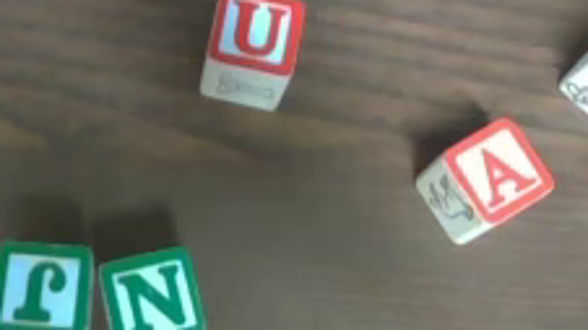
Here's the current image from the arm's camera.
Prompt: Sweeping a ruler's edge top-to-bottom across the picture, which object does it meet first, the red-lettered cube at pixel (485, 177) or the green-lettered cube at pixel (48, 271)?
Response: The red-lettered cube

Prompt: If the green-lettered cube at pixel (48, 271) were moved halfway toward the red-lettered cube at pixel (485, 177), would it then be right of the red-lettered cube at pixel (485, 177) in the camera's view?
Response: No

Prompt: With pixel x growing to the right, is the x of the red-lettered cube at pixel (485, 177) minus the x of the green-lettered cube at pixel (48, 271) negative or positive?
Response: Positive

